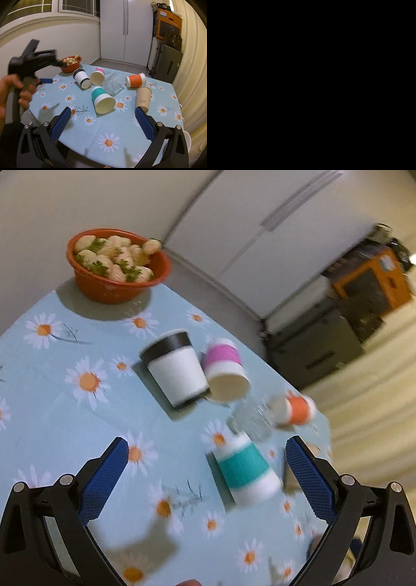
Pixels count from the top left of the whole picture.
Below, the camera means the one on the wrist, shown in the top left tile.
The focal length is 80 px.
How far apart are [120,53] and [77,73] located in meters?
1.369

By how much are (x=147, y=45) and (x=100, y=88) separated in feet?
4.735

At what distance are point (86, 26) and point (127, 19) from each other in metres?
0.742

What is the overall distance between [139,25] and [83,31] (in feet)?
3.221

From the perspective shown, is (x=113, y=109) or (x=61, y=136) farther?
(x=113, y=109)

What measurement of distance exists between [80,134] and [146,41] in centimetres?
161.5

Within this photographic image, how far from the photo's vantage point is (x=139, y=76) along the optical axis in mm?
351

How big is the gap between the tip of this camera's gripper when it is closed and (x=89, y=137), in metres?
0.156

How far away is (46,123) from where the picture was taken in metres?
0.063

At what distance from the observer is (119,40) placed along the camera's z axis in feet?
4.422

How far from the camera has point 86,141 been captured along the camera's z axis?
7.76 inches

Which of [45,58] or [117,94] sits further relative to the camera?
[117,94]

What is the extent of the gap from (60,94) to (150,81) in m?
0.515

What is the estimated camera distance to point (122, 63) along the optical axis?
163.4 cm

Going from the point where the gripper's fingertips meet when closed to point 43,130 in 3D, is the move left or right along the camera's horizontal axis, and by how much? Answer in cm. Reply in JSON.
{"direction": "left", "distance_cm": 5.9}

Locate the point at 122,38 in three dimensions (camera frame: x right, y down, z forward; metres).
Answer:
(0.378, -0.910, 1.297)

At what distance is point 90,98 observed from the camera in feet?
1.123

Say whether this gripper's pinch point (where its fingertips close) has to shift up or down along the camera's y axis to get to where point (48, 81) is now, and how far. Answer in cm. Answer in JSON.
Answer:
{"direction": "up", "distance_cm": 5.0}

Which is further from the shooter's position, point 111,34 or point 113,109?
point 111,34

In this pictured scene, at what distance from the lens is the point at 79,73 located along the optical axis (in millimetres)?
382

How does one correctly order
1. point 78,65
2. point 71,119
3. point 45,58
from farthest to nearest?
point 78,65
point 71,119
point 45,58

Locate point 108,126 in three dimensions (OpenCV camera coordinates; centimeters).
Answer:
(1.8, 13.6, 24.2)

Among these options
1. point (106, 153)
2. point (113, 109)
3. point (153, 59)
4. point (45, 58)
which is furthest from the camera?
point (153, 59)

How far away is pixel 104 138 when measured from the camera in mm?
207

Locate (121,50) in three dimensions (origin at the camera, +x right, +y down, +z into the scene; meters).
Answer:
(0.373, -0.706, 1.471)

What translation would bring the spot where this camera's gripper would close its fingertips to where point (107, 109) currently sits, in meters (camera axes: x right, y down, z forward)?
(0.017, 0.050, 0.148)

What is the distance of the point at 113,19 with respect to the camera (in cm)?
109.8
